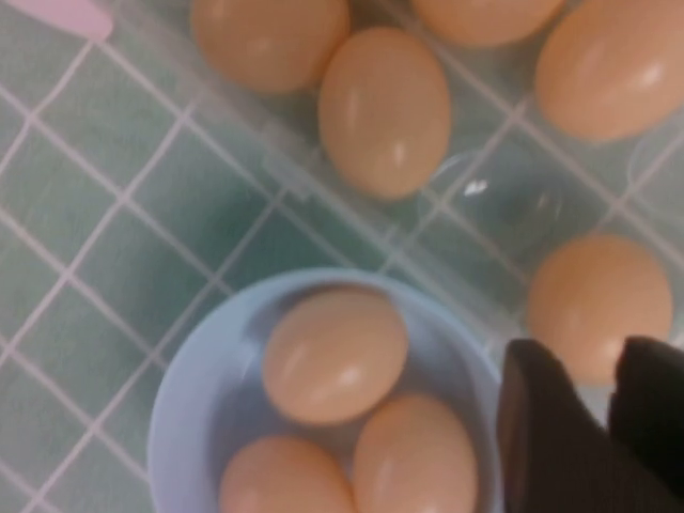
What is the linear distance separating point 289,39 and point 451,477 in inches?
5.91

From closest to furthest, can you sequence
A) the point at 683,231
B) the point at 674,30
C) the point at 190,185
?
the point at 674,30 < the point at 683,231 < the point at 190,185

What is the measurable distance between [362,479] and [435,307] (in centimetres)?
6.3

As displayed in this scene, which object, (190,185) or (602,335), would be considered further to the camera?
(190,185)

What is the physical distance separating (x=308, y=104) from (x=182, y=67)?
51 millimetres

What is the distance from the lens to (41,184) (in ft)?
0.855

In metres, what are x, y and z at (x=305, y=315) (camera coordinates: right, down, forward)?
(-0.009, 0.017, 0.214)

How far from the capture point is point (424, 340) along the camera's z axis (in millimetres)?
228

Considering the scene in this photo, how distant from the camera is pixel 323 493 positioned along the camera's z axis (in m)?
0.216

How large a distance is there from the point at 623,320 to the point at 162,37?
192mm

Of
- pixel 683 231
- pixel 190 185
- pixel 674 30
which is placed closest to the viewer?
pixel 674 30

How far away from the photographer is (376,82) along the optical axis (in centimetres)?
19.9

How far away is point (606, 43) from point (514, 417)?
0.128 m

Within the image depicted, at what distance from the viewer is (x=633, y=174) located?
0.228 metres

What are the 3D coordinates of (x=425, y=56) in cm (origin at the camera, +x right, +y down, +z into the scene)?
(2.9, -6.6, 20.5)

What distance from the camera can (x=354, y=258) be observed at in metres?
0.244

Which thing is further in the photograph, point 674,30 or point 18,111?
point 18,111

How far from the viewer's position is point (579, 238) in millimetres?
211

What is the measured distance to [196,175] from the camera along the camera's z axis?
0.824ft

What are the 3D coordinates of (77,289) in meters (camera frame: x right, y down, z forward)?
(-0.103, 0.010, 0.262)

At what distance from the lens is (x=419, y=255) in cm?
24.1

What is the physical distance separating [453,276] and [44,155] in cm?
16.8

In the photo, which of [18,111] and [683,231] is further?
[18,111]
